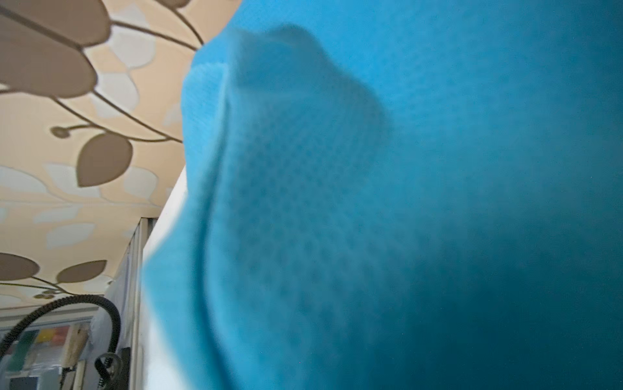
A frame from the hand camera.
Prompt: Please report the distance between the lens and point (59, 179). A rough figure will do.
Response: Around 34 cm.

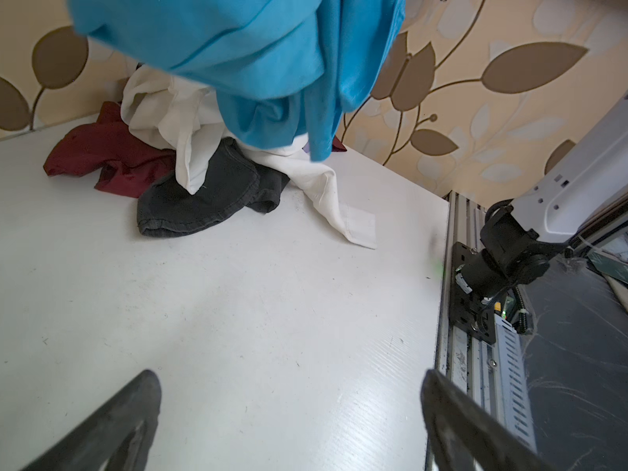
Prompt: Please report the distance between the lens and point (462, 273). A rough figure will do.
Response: Around 47 cm.

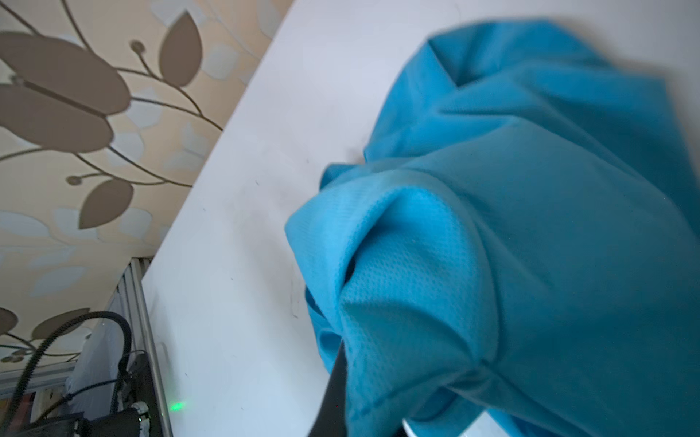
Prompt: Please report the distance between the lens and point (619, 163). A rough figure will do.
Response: Around 13 cm.

